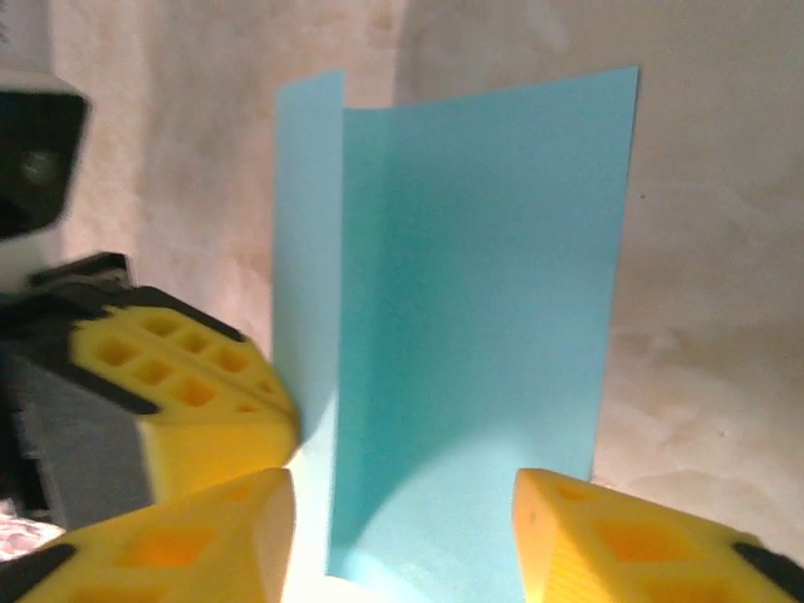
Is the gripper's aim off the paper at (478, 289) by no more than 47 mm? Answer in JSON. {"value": true}
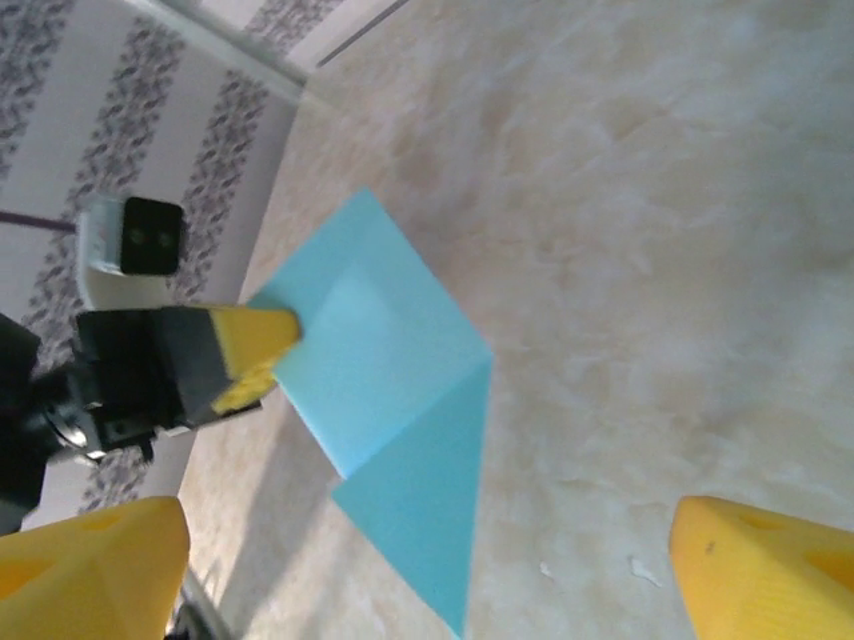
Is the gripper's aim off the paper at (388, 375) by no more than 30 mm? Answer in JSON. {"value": false}
